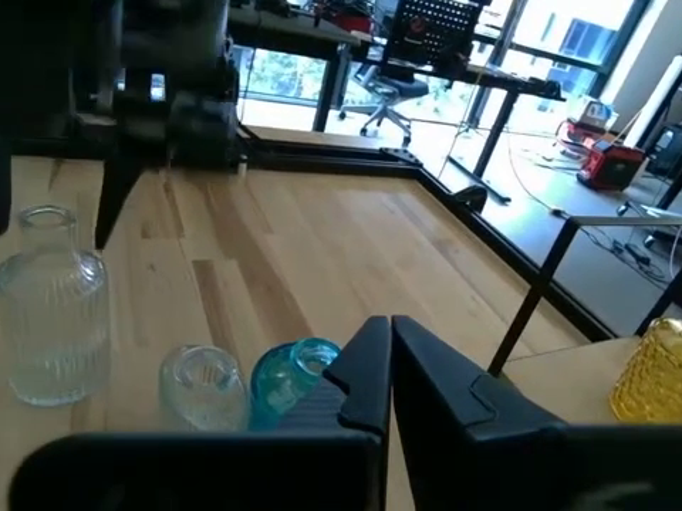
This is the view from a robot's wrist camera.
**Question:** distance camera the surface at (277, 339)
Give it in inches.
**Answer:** 15.8 inches

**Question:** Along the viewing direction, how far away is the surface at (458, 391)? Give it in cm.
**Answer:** 6.8 centimeters

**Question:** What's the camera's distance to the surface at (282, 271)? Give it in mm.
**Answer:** 484 millimeters

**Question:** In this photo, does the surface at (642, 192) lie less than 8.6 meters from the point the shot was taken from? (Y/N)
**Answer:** Y

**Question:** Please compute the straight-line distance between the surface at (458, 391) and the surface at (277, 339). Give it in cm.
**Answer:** 34.5 centimeters

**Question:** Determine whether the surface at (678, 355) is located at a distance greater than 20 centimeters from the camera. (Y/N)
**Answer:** Y

